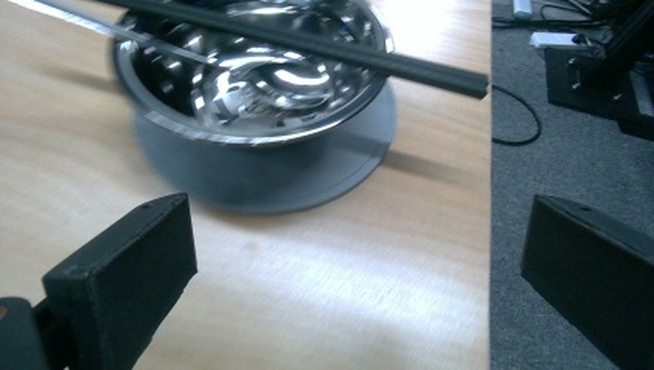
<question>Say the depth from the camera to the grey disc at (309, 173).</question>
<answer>That's 182 mm.</answer>
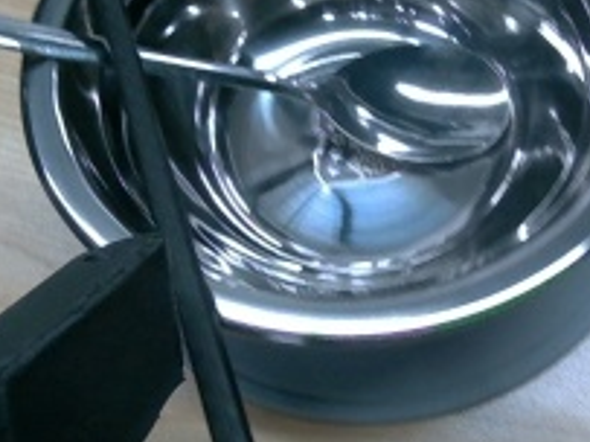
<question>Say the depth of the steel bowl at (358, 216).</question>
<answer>That's 165 mm.</answer>
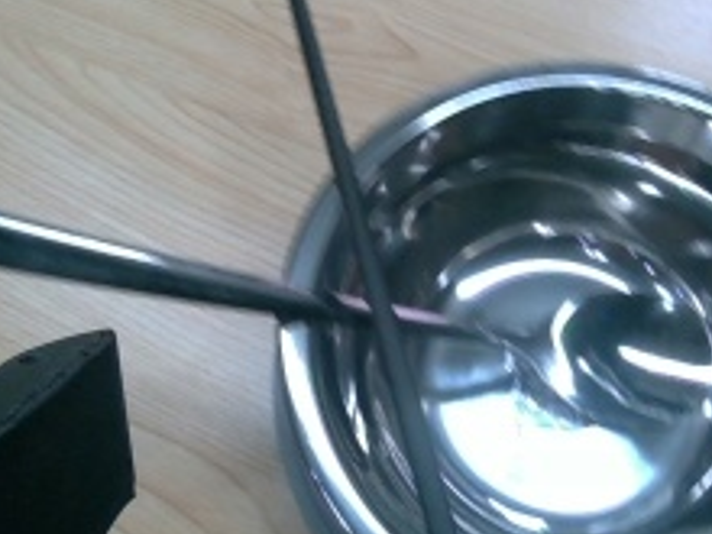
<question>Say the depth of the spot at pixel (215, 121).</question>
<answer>That's 234 mm.</answer>
